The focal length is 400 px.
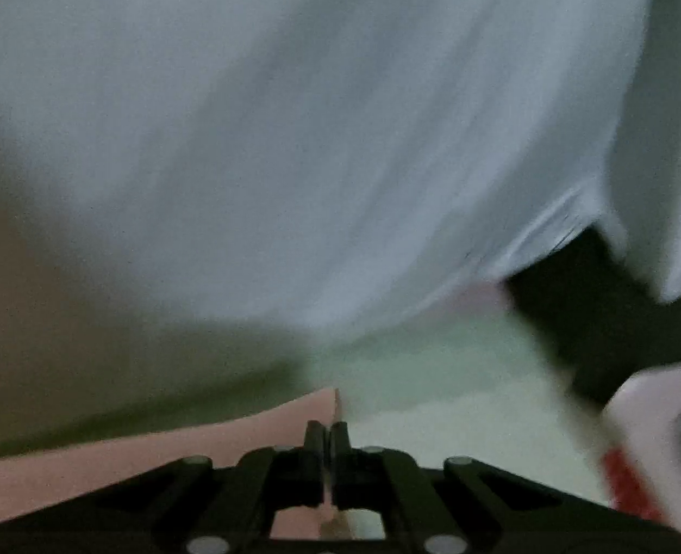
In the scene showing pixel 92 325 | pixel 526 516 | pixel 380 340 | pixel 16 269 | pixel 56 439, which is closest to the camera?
pixel 526 516

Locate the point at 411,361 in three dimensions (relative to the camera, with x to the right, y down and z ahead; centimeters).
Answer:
(6.1, 7.1, 34.5)

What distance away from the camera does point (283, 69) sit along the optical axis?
172 millimetres

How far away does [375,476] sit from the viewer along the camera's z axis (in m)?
0.089

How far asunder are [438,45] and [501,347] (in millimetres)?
267

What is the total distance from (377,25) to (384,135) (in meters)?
0.062

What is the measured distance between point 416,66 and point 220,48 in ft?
0.335

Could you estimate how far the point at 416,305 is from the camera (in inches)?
12.74

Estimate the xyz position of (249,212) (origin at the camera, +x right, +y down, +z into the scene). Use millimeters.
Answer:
(-46, -34, 208)

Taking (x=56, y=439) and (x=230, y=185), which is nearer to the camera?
(x=230, y=185)

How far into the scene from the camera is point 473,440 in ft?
0.853

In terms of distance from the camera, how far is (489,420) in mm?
276

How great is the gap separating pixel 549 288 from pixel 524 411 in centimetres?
12.5

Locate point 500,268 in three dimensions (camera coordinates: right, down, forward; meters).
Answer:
(0.144, -0.010, 0.352)

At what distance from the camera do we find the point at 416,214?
0.849 feet

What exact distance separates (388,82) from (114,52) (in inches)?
5.24

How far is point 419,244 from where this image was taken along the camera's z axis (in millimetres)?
277

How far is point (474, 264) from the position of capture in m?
0.325

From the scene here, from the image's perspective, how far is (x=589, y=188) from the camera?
1.086 ft

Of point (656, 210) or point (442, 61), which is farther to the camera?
point (656, 210)

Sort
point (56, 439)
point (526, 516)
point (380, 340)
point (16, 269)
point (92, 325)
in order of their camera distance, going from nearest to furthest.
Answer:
point (526, 516), point (16, 269), point (92, 325), point (56, 439), point (380, 340)

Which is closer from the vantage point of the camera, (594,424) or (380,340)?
(594,424)

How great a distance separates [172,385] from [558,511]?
0.255 meters
